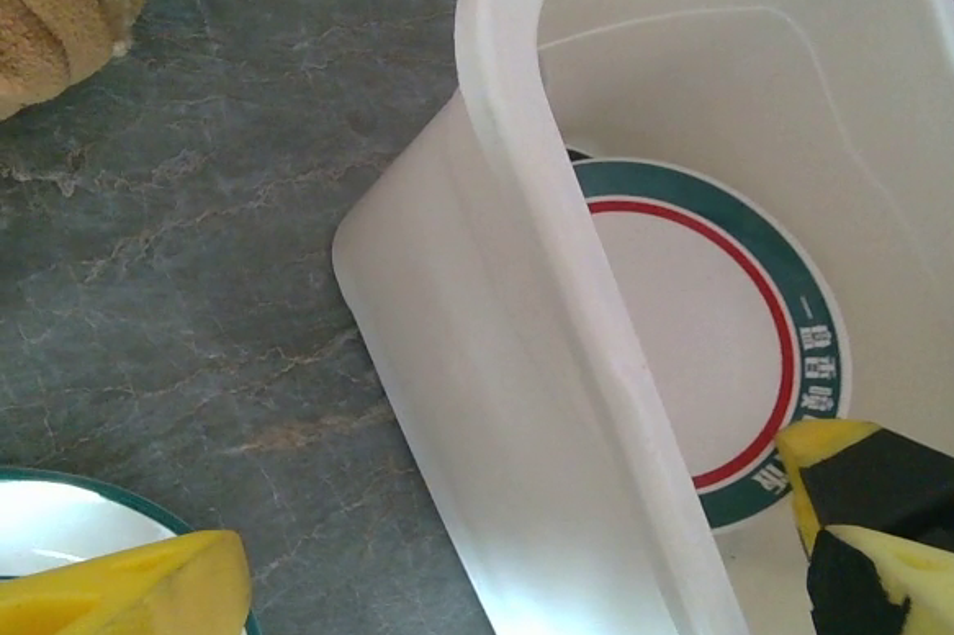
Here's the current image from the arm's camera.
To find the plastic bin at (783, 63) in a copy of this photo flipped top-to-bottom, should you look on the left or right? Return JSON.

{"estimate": "right"}

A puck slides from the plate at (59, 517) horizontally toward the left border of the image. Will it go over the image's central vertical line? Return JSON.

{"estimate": "no"}

